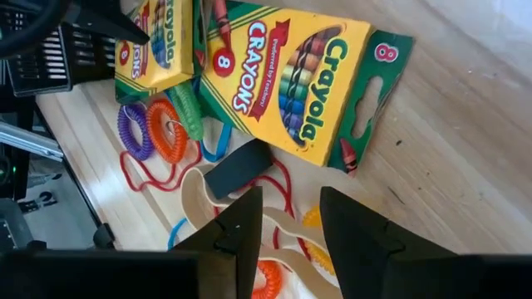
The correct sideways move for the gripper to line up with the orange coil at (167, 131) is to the left.
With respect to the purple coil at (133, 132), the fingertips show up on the right side of the frame.
